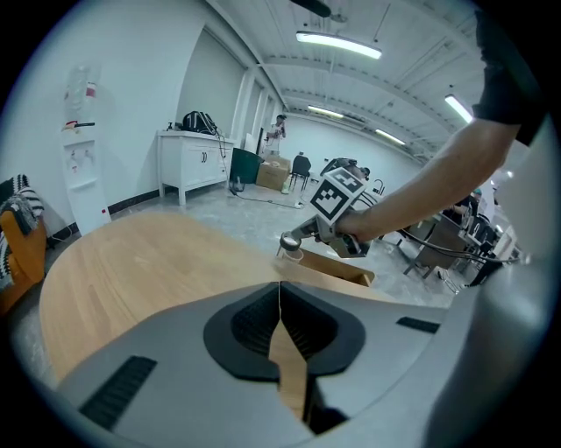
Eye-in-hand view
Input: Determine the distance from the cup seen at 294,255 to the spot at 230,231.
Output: approx. 83.3 centimetres
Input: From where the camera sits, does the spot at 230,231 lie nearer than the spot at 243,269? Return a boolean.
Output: false
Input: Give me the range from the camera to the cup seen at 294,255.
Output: approx. 46.9 centimetres
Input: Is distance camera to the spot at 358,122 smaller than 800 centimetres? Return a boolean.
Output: true
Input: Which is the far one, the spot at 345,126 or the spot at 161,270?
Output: the spot at 345,126
